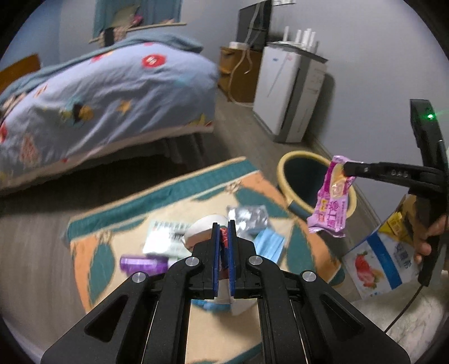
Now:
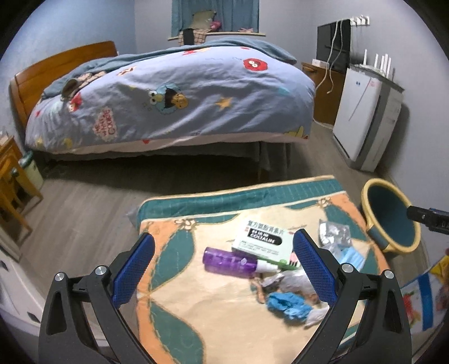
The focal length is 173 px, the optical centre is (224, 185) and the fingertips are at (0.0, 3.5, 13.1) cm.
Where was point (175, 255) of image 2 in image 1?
[101, 268]
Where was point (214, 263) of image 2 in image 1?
[131, 269]
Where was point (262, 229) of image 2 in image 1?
[169, 227]
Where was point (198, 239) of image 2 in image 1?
[116, 249]
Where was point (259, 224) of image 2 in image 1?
[165, 223]
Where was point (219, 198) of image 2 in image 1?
[127, 205]
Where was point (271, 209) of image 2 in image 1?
[178, 205]
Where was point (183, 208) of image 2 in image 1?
[99, 222]
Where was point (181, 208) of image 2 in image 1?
[97, 222]
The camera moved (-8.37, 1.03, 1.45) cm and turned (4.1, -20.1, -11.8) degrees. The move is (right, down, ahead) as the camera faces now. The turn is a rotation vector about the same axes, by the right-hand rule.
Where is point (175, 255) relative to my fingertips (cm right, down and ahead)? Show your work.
Same point in image 1: (101, 268)
Lens distortion: too large to triangulate
Depth by eye ≈ 29.3 cm
Right of the camera ≈ -9.1 cm
Down from the camera ≈ 13.1 cm
From the fingertips = (right, down, depth) - fingertips = (-9.1, 13.1, 29.3) - (0.0, 3.5, 13.1) = (-9.1, 9.6, 16.2) cm
Between the fingers? no
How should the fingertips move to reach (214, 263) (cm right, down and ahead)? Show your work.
Same point in image 1: (131, 269)
Lens distortion: too large to triangulate
Depth by eye ≈ 26.3 cm
Right of the camera ≈ -1.6 cm
Down from the camera ≈ 12.9 cm
From the fingertips = (right, down, depth) - fingertips = (-1.6, 12.9, 26.3) - (0.0, 3.5, 13.1) = (-1.6, 9.4, 13.2) cm
Between the fingers? no
